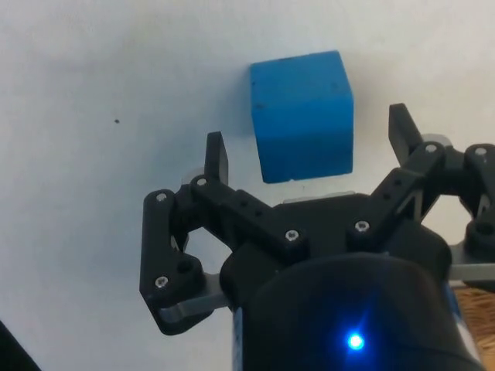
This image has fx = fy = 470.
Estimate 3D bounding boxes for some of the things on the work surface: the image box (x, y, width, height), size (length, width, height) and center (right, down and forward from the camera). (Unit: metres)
1. blue cube: [251, 51, 102, 132], [0.049, 0.048, 0.050], [0.029, -0.039, 0.260] m

